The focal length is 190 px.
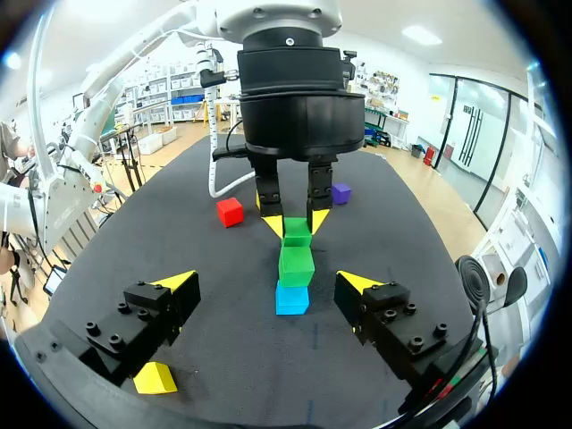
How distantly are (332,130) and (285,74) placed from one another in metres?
0.053

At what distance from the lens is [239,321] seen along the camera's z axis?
17.1 centimetres

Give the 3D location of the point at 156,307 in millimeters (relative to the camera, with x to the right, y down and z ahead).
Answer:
(-46, 40, 57)

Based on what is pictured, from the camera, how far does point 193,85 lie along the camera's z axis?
3418 millimetres

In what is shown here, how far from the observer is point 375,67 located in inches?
114.75

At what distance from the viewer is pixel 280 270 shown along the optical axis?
18.3cm

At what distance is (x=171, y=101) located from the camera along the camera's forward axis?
3.627m

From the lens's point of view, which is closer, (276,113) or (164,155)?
(276,113)

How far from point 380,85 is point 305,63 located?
476.1 centimetres

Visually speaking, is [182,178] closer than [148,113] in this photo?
Yes

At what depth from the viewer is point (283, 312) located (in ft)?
0.577

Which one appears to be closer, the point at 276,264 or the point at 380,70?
the point at 276,264

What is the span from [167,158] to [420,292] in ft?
9.210

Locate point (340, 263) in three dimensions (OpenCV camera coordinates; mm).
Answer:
(91, 76, 241)

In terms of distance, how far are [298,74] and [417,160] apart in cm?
462.3

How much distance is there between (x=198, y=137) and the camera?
9.791 ft

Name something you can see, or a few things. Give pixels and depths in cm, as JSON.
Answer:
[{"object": "blue cube", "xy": [292, 299], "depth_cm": 16.9}, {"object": "placed green cube", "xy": [295, 264], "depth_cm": 16.9}]

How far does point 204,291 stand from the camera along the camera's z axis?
0.636 ft
